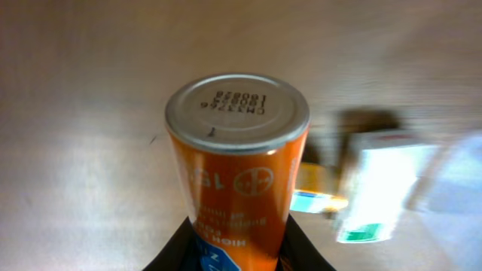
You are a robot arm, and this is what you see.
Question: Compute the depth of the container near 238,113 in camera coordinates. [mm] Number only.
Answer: 62

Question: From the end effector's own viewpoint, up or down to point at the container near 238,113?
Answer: up

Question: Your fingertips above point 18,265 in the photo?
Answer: yes

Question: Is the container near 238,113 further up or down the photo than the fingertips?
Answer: up

